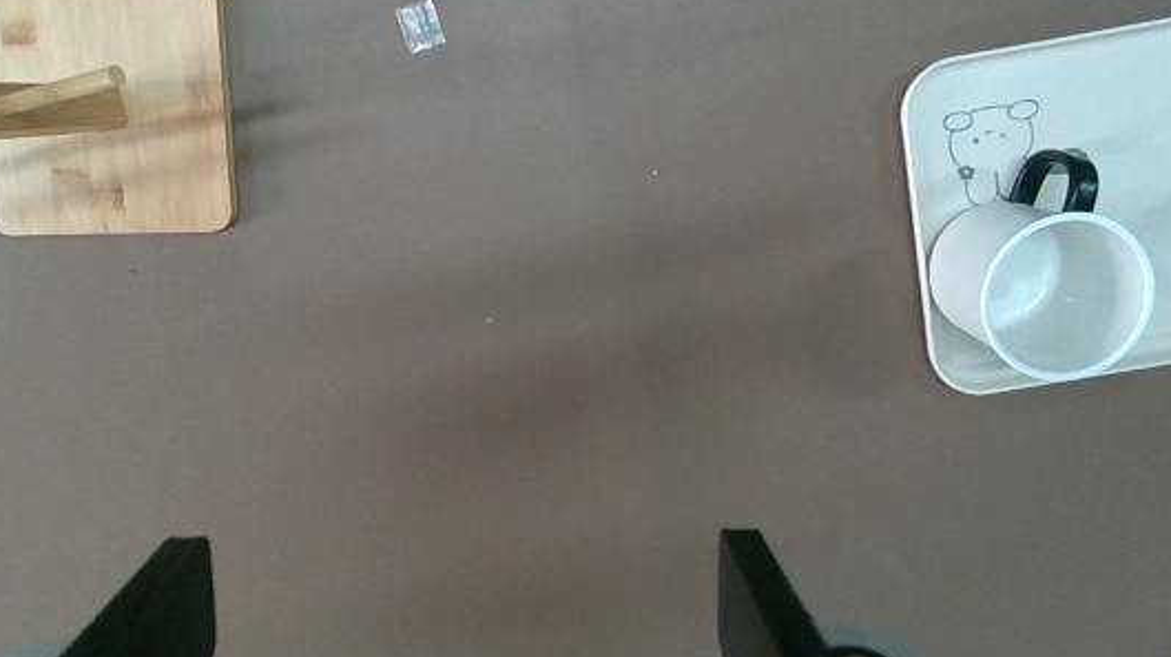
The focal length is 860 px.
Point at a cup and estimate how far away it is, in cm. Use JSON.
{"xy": [1045, 286], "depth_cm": 55.2}
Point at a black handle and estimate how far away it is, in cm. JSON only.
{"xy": [1076, 164], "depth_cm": 49.5}
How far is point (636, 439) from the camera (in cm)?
57.3
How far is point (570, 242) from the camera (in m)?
0.555
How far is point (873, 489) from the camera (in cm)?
57.5
